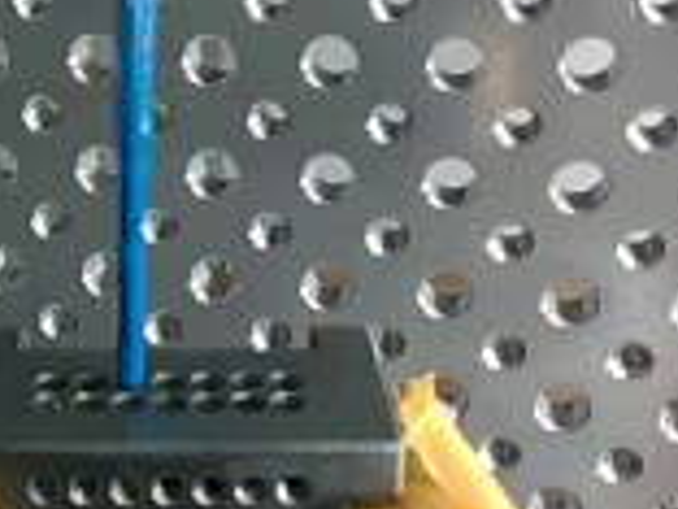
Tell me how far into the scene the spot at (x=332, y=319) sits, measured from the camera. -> Estimated at 9.2 in.
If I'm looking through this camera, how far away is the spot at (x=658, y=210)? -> The spot at (x=658, y=210) sits about 8.6 in away.
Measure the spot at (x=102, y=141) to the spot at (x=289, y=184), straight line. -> Best guess: 1.3 in.
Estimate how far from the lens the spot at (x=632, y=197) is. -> About 8.6 in from the camera.
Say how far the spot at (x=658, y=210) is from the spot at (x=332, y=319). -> It comes to 2.2 in.
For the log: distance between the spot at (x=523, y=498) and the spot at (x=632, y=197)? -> I'd say 2.3 in.
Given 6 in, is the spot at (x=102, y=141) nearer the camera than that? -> no
